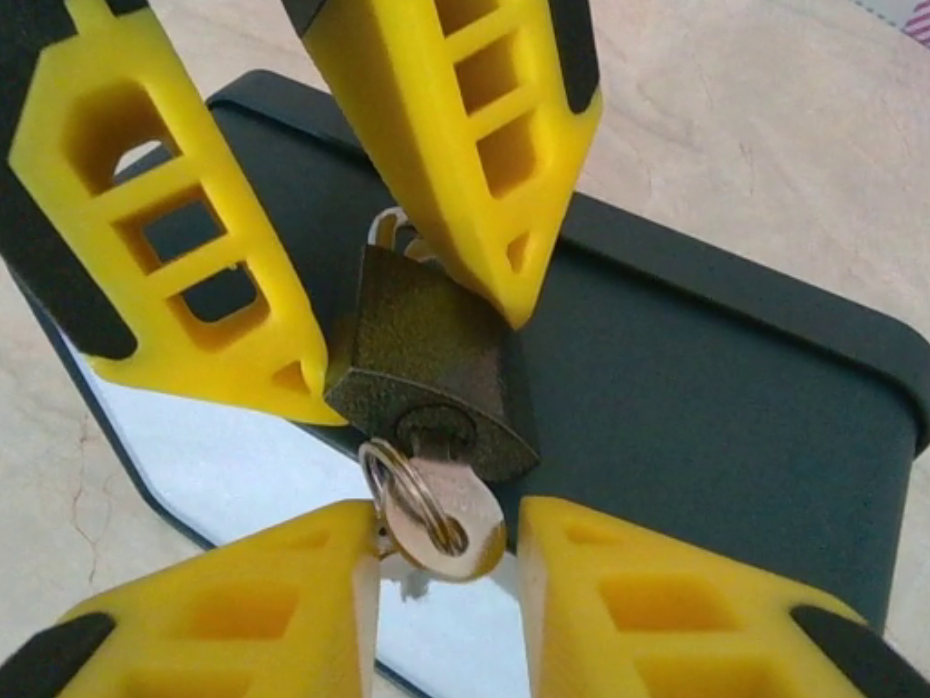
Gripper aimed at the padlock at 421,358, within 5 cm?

yes

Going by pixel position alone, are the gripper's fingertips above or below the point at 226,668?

above

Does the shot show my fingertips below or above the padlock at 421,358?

below

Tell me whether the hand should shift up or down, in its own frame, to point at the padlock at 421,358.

up

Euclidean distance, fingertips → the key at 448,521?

roughly 8 mm

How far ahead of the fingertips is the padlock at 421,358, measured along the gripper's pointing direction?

roughly 12 mm

